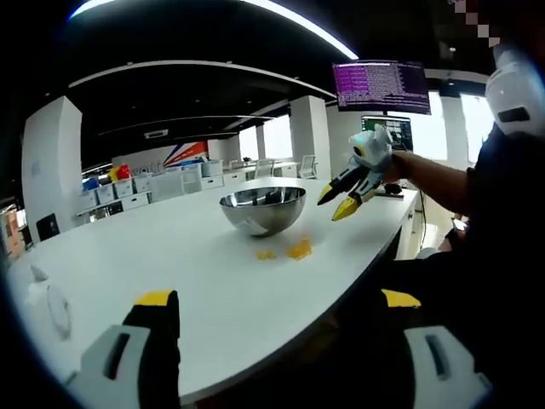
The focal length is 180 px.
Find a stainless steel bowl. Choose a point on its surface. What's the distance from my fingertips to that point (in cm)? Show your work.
Where the fingertips would meet: pixel (274, 277), depth ≈ 12.4 cm
Stainless steel bowl: pixel (262, 209), depth ≈ 32.3 cm
Forward = object depth − fingertip depth = 32.3 − 12.4 = 19.9 cm
Right of the fingertips ≈ -2.6 cm
Down from the fingertips ≈ -4.8 cm
Total distance = √(forward² + right² + down²) = √(19.9² + (-2.6)² + (-4.8)²) = 20.6 cm
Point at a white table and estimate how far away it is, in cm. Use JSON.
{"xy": [145, 256], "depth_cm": 32.8}
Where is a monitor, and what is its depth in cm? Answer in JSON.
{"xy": [381, 85], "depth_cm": 76.1}
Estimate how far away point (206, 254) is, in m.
0.341
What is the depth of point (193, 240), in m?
0.405
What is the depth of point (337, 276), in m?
0.244
